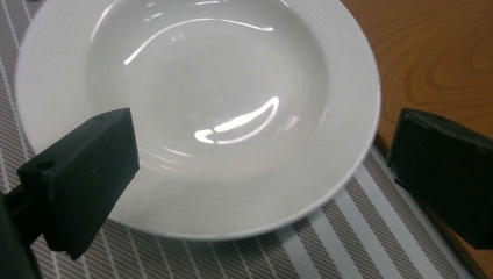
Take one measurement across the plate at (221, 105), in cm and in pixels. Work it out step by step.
True size ≈ 19.5 cm
Opposite edges: (22, 120), (377, 120)
Apparent size = 377 − 22 = 355 px
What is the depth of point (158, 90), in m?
0.17
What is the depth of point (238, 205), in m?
0.13
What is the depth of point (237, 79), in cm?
18.3
